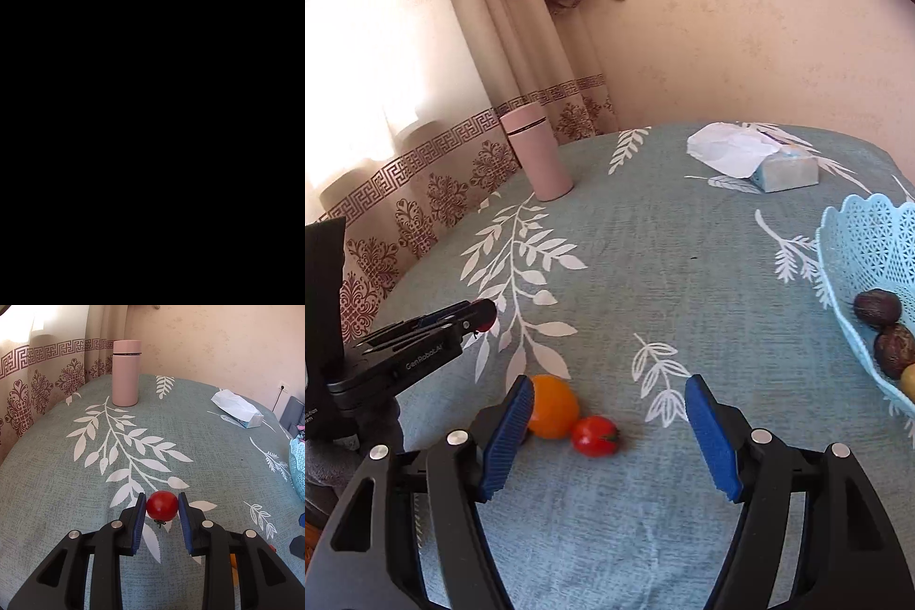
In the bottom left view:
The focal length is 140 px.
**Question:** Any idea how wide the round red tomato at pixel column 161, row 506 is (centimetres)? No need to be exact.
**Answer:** 3 cm.

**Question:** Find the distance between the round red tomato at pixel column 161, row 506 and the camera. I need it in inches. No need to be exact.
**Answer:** 4 in.

